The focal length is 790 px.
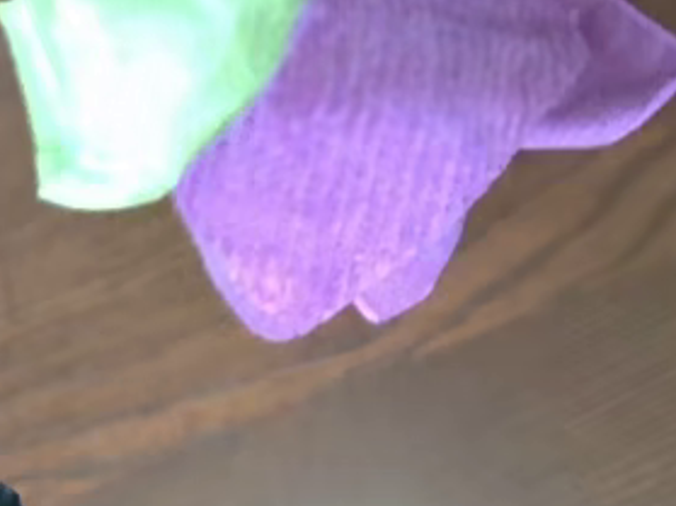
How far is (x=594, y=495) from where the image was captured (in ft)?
1.010

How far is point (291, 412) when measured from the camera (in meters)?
0.342

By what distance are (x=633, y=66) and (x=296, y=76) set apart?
0.491 ft

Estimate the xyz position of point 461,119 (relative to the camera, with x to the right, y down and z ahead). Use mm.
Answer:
(41, -44, 259)

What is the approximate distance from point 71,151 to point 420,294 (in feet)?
0.568

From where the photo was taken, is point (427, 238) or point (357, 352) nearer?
point (427, 238)

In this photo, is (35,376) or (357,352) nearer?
(357,352)

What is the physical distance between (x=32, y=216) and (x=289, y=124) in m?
0.180

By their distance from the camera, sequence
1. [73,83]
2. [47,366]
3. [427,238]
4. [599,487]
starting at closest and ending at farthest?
[427,238] → [599,487] → [73,83] → [47,366]

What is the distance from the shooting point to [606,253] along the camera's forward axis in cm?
32.4

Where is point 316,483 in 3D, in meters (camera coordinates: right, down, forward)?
(-0.008, 0.098, 0.334)

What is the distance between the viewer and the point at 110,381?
14.32 inches

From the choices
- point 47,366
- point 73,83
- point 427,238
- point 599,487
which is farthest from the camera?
point 47,366

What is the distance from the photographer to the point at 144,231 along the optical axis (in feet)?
1.225

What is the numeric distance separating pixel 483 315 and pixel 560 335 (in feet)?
0.109

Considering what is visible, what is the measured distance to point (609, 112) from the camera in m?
0.315

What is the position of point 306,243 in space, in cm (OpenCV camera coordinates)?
(-1.0, -0.3, 27.4)

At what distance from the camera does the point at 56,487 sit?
0.360 m

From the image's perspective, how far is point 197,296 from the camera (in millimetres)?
362

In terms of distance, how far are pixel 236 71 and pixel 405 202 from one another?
0.079 metres

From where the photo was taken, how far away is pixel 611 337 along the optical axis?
1.042 feet

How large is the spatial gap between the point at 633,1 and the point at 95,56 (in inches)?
9.00

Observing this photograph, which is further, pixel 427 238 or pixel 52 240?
pixel 52 240
